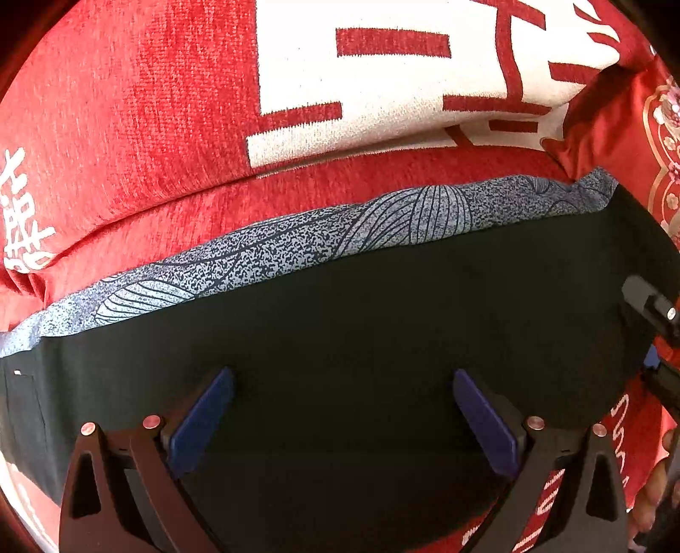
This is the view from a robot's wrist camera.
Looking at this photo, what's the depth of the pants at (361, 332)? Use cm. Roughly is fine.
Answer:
12 cm.
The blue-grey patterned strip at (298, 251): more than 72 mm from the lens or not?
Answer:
Yes.
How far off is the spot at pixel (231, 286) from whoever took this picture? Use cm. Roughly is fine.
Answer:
14 cm.
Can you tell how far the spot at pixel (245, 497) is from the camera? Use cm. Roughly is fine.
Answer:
9 cm.
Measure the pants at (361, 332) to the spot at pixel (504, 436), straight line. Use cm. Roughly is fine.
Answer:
8 cm.
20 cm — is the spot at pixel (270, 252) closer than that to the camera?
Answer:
Yes.
